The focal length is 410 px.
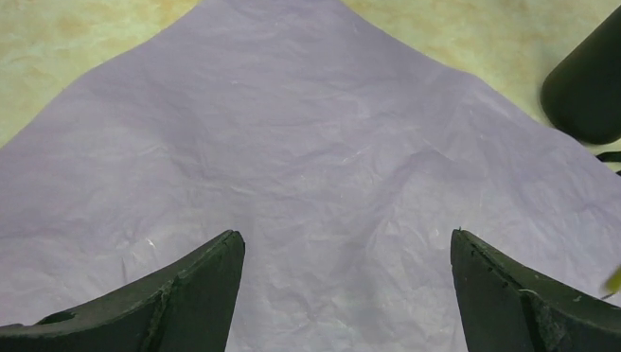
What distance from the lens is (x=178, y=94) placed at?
365 mm

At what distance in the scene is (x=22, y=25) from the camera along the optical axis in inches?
15.05

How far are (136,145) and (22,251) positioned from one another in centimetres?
10.6

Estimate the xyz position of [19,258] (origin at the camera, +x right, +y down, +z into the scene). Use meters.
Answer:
(-0.196, 0.056, 0.289)

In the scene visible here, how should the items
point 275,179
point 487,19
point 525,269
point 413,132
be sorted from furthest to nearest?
point 487,19 > point 413,132 > point 275,179 > point 525,269

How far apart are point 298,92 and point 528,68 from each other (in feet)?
0.870

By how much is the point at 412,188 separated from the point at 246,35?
218 millimetres

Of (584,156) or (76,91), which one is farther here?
(584,156)

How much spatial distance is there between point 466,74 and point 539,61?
0.103 metres

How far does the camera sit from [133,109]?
0.351 m

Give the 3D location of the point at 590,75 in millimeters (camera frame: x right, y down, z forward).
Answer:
(261, -95, 361)

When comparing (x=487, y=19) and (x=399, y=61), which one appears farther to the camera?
(x=487, y=19)

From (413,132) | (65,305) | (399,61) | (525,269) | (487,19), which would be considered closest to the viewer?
(525,269)

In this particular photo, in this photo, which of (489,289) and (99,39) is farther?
(99,39)

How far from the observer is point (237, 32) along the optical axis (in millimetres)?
407

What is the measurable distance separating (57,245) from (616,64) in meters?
0.468

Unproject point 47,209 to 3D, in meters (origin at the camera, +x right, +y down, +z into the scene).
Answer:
(-0.188, 0.024, 0.309)

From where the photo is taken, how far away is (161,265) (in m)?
0.299

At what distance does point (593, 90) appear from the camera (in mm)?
361

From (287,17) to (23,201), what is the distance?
0.281 metres

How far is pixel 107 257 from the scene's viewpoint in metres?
0.297

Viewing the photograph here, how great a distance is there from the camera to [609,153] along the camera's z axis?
1.291ft

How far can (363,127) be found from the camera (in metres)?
0.374
